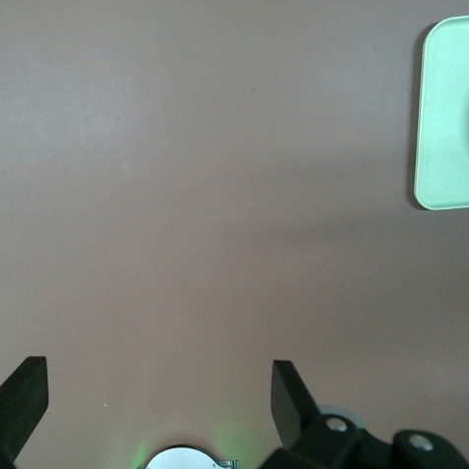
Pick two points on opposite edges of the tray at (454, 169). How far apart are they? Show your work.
Physical span ≈ 26.5 cm
Edge pixels: (455, 18), (455, 207)
Span in the image = 207 - 18 = 189 px
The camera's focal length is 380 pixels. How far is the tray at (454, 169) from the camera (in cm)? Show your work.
Depth = focal length · physical span / span in the image = 380 · 26.5 / 189 = 53.3 cm
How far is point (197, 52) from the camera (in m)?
0.540
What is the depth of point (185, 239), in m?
0.609
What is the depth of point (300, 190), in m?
0.584
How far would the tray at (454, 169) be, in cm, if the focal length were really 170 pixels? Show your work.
Depth = focal length · physical span / span in the image = 170 · 26.5 / 189 = 23.8 cm
